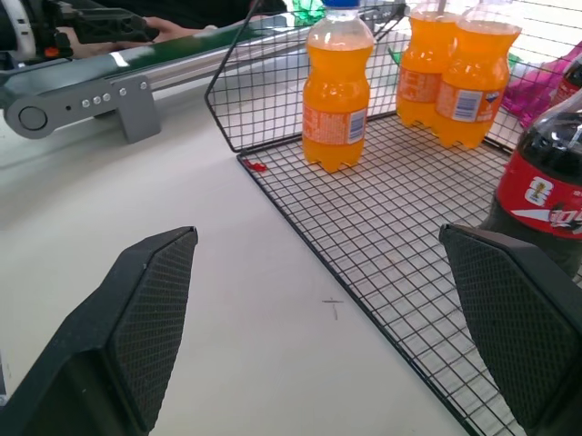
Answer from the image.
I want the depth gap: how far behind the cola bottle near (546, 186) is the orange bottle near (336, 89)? 11.9 centimeters
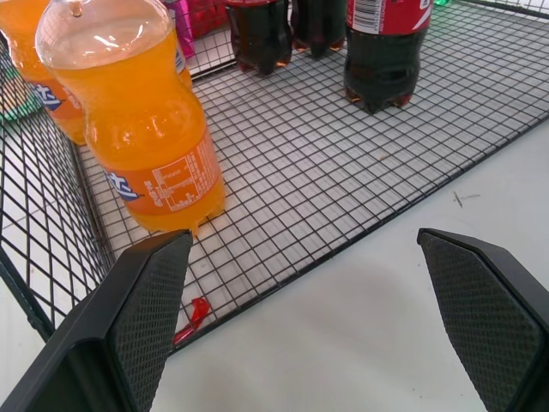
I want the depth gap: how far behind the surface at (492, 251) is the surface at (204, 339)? 9.6 centimeters
